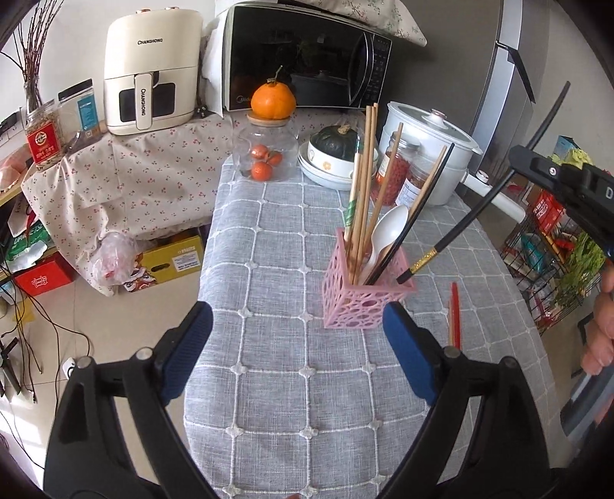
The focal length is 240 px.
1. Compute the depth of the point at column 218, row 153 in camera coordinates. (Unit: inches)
20.7 inches
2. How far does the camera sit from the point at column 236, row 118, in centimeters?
48.8 centimeters
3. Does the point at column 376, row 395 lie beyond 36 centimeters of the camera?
nope
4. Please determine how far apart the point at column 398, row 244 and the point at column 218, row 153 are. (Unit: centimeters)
47.0 centimeters
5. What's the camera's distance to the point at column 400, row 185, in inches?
16.2 inches
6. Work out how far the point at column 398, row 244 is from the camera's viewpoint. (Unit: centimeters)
23.4 centimeters
